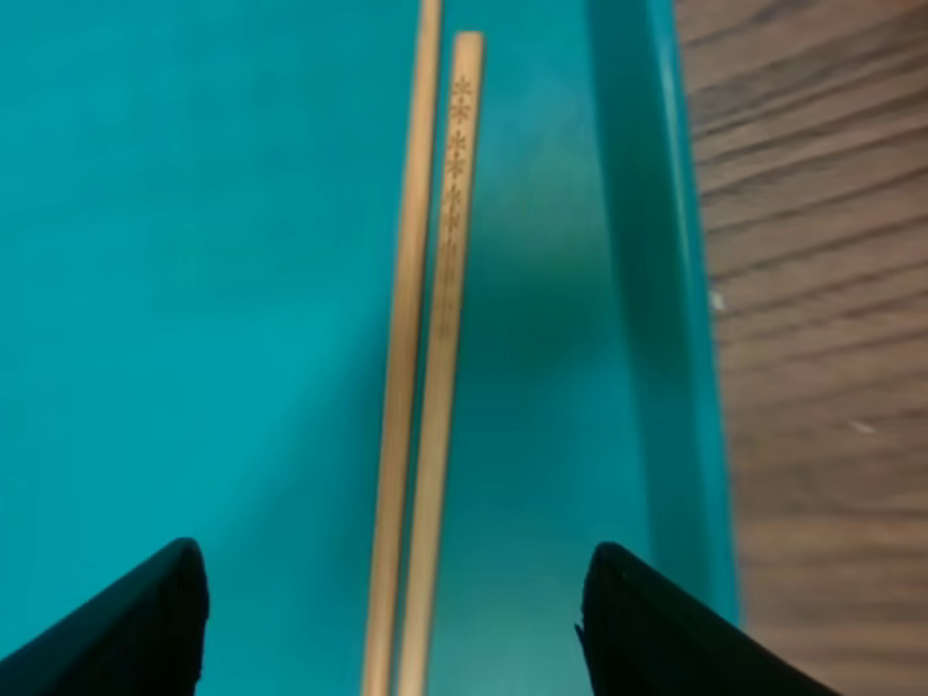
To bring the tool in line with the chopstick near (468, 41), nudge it right.
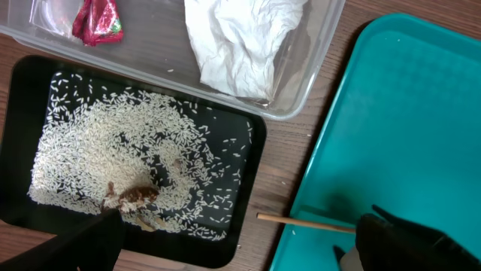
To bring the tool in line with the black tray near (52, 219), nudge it left.
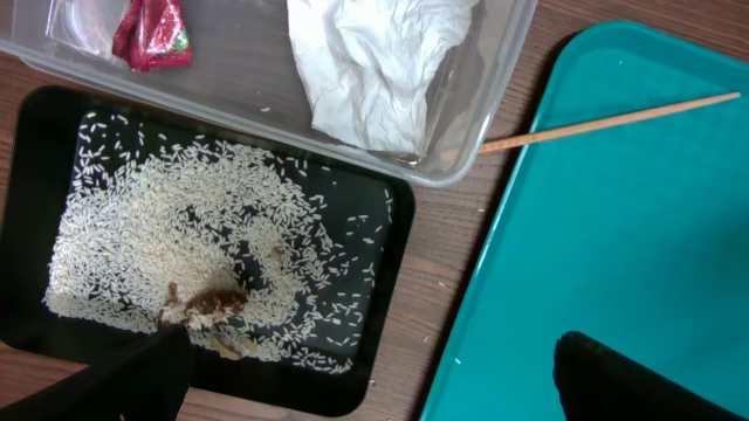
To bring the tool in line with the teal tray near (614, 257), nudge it right.
